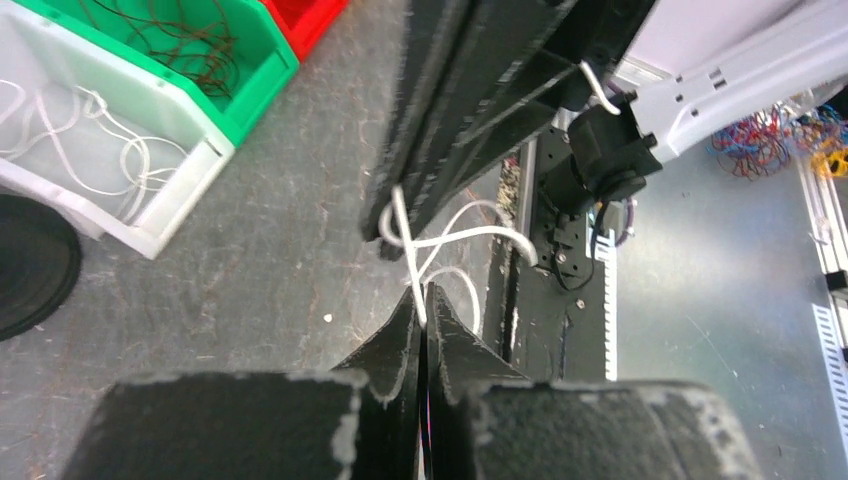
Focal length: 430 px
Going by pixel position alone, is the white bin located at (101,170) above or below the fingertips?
above
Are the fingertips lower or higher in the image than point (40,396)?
higher
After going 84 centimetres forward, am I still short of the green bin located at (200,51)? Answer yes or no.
no
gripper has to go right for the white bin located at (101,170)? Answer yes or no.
no
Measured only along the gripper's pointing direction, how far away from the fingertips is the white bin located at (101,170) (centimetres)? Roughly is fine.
~20 centimetres
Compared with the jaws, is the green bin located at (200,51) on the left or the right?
left
